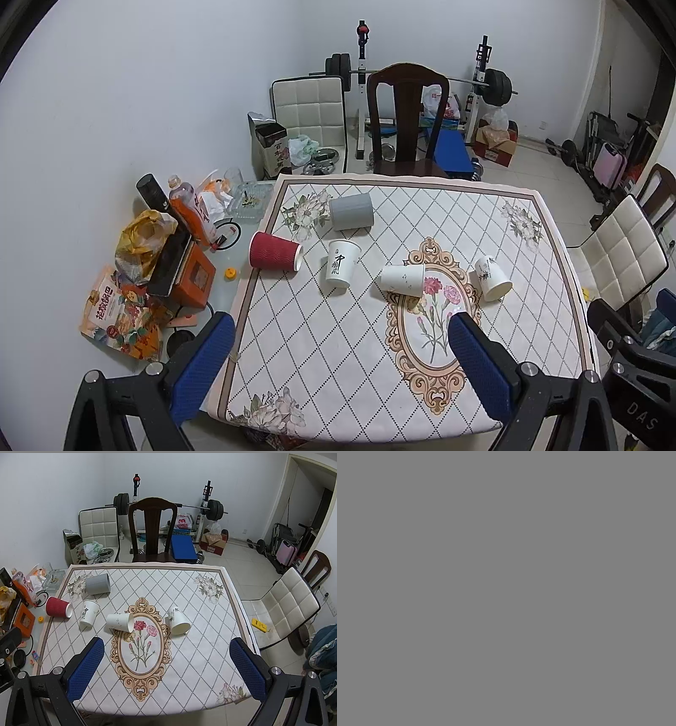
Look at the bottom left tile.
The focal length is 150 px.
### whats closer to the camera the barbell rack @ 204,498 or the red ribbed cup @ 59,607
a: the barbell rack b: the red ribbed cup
b

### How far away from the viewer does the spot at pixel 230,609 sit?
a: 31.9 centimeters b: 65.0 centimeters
b

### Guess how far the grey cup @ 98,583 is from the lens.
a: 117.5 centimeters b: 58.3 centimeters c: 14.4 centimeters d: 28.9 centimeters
b

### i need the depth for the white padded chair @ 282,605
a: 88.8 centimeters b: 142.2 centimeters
a

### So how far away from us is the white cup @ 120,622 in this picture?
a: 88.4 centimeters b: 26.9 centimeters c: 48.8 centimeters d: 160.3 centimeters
c

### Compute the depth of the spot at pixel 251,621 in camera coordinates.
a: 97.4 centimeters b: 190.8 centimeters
a

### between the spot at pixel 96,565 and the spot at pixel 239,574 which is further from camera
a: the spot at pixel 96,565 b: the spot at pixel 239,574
b

